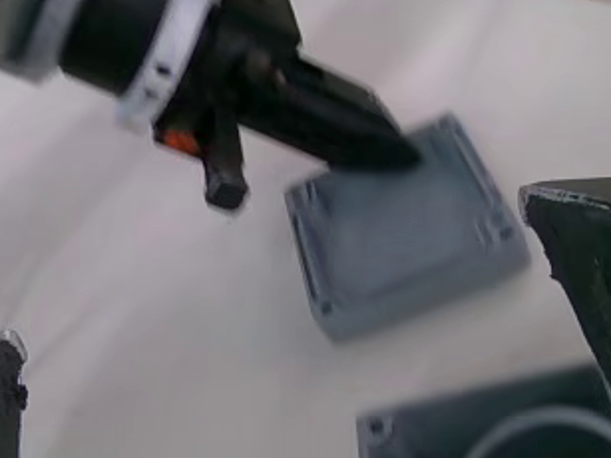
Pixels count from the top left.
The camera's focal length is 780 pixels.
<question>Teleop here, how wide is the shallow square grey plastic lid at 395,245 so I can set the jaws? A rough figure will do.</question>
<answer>3 inches</answer>
